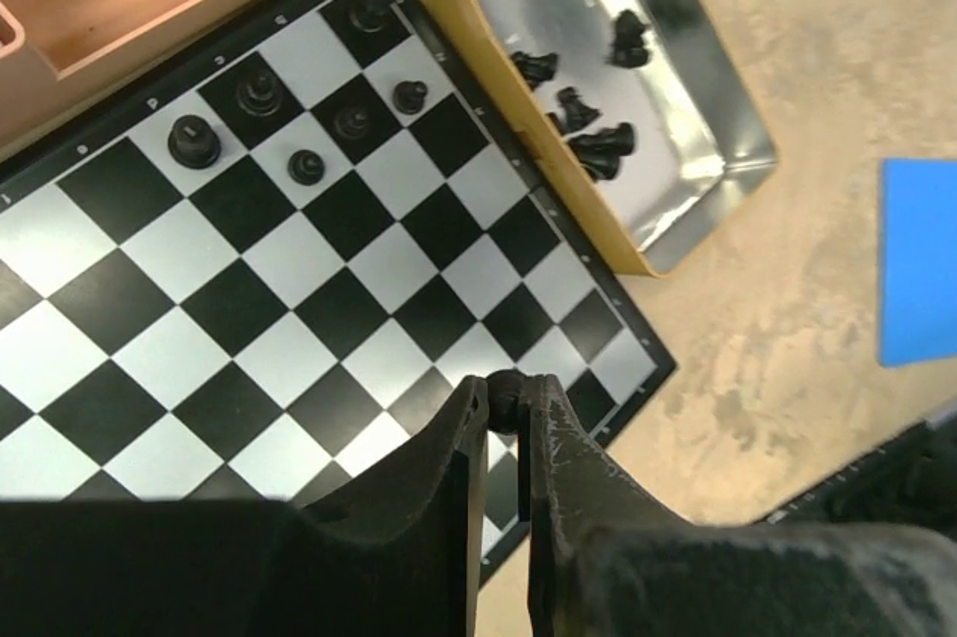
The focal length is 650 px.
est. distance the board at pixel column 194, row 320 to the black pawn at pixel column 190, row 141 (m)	0.073
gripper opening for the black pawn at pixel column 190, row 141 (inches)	0.7
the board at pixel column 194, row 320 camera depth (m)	0.271
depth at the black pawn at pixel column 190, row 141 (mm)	257
